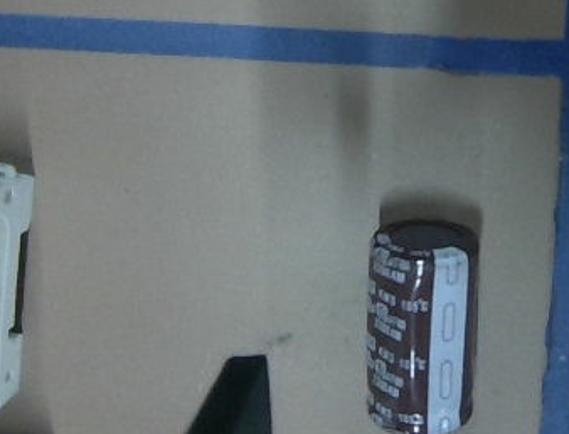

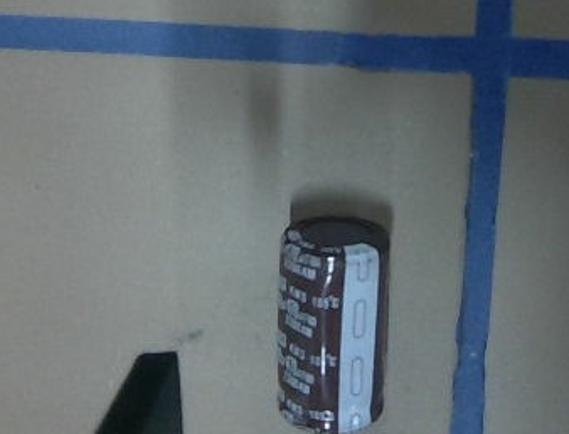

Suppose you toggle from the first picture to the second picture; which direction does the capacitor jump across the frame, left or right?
left

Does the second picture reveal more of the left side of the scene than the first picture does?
no

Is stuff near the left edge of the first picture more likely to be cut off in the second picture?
yes

